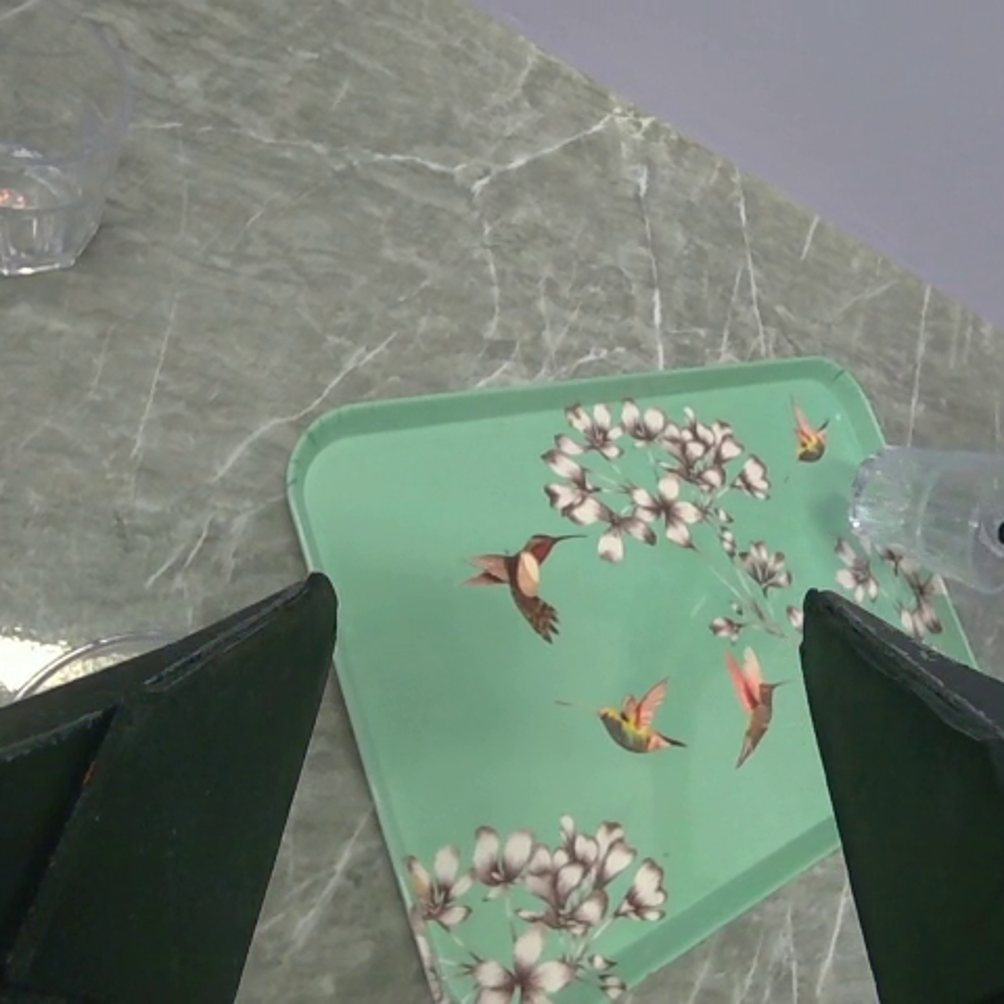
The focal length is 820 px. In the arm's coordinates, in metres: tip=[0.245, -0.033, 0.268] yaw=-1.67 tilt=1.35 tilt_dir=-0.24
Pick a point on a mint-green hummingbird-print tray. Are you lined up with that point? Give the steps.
Mint-green hummingbird-print tray: at (569, 565)
Going straight down, the gripper lands at: (263, 756)
Gap right in the image ~ 0.142 m
Gap up in the image ~ 0.116 m
Image right, in the arm's axes = (cos(yaw), sin(yaw)) = (cos(-1.67), sin(-1.67)) = (-0.099, -0.995)
Image up, in the arm's axes = (-sin(yaw), cos(yaw)) = (0.995, -0.099)
Move = gap right * image right + gap up * image up = 0.142 * (-0.099, -0.995) + 0.116 * (0.995, -0.099) = (0.101, -0.153) m
Target = tip + move = (0.245, -0.033) + (0.101, -0.153) = (0.346, -0.186) m
Length of the move = sqrt(0.101**2 + (-0.153)**2) = 0.183 m
Lined up (within 0.02 m)? 0.183 >= 0.02, so no
